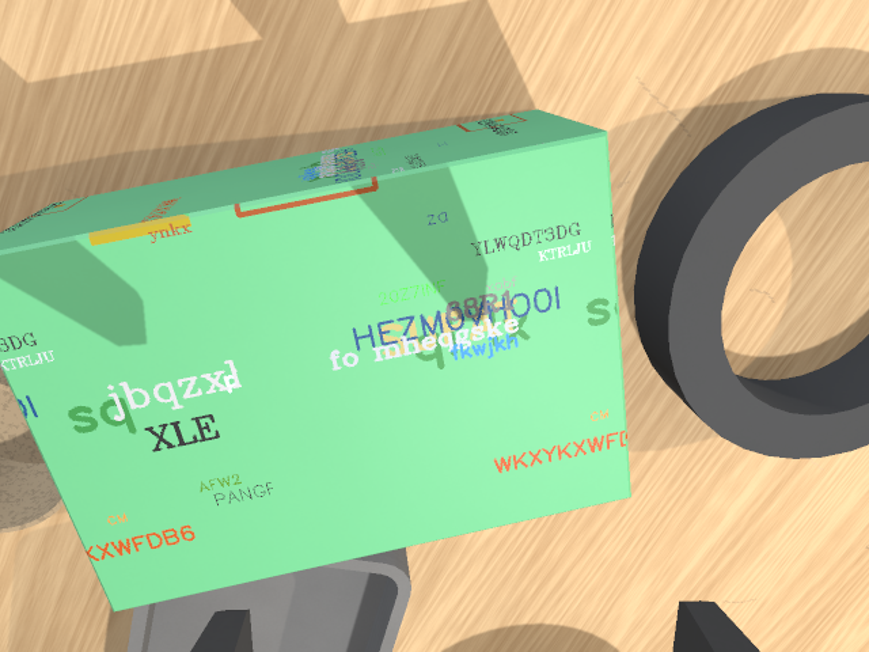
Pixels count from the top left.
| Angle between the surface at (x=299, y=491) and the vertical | 90 degrees |
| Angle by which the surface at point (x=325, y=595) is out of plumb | 90 degrees |
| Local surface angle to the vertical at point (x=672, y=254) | 0 degrees |
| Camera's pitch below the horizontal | 67 degrees |
